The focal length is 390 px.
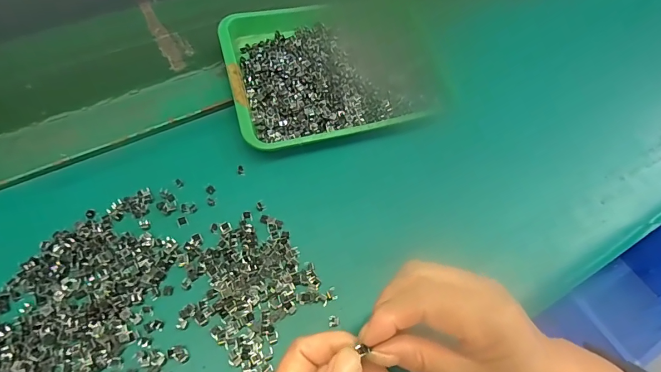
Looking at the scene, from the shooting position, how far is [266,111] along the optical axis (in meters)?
0.376

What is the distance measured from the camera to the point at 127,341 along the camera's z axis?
0.894 feet

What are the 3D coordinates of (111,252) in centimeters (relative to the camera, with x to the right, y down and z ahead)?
(-16.9, 5.1, 30.4)

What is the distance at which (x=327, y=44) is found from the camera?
0.410 m

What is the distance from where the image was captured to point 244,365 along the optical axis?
0.875ft

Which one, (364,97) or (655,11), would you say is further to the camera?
(655,11)

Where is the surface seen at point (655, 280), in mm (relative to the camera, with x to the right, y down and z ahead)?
(901, 260, 1083)

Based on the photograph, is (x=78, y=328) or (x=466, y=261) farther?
(x=466, y=261)

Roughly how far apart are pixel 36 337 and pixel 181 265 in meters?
0.101

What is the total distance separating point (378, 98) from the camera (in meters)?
0.381

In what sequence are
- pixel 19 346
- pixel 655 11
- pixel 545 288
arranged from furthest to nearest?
pixel 655 11
pixel 545 288
pixel 19 346

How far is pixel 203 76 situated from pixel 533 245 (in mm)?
353

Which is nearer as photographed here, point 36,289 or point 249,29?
point 36,289

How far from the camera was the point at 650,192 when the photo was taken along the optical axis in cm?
36.0

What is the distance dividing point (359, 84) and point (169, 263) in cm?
22.9

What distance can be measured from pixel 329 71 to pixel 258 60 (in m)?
0.076

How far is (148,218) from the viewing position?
0.324 metres

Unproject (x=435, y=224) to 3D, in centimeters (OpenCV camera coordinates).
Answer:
(9.8, 3.5, 36.4)

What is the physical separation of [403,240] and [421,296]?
0.166m

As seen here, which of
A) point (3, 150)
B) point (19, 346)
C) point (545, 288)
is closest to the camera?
point (19, 346)

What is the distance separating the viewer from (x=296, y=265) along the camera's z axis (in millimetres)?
307

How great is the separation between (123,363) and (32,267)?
0.103 m

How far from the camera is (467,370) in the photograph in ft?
0.670
